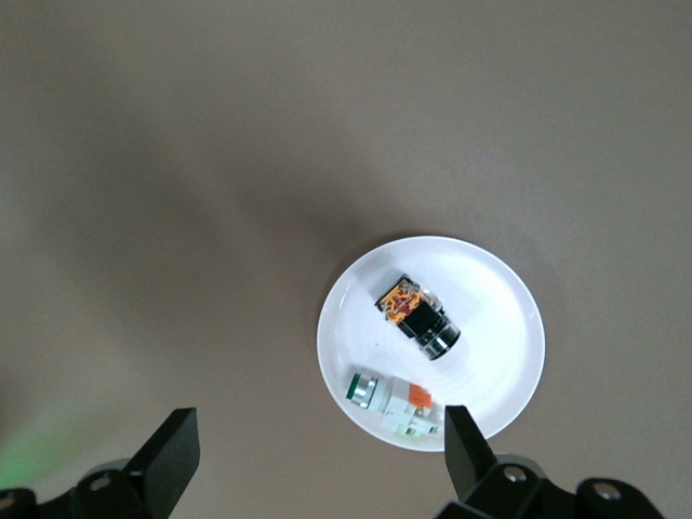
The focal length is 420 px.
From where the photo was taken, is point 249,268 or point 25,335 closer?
point 249,268

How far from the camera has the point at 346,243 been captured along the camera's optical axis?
360mm

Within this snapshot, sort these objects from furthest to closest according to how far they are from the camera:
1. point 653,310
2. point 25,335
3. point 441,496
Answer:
1. point 25,335
2. point 441,496
3. point 653,310

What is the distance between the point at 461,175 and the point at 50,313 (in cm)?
41.6

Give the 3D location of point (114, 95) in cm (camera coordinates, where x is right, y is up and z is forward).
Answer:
(-21.0, 14.9, 37.2)

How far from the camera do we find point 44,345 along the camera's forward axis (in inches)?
16.65

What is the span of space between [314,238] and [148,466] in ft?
0.862

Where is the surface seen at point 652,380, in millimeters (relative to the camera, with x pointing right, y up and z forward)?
(247, -97, 337)

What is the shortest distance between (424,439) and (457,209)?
19.8 centimetres

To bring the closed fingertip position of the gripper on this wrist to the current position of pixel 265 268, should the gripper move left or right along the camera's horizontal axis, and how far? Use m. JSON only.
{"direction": "left", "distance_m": 0.063}

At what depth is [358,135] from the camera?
345mm

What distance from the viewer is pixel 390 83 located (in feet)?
1.100

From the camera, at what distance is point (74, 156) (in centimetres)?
38.7

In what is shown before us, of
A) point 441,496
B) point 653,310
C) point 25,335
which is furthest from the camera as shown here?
point 25,335

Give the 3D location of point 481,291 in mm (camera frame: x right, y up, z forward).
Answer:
(109, -25, 341)

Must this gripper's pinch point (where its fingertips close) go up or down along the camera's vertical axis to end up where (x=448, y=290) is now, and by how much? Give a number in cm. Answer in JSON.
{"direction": "up", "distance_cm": 3.6}

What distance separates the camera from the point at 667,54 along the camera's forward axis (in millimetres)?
303

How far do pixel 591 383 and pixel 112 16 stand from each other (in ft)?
1.692

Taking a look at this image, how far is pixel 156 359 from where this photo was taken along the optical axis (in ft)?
1.329

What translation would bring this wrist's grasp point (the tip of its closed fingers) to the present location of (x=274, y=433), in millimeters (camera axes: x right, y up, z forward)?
(-60, -104, 233)

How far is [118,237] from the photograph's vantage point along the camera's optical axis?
0.392 metres

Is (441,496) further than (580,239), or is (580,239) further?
(441,496)

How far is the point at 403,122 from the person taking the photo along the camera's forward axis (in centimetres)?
33.8

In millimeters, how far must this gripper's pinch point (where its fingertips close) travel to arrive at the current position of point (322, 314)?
193

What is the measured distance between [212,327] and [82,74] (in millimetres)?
257

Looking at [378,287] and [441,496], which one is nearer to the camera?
[378,287]

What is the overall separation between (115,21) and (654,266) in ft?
1.620
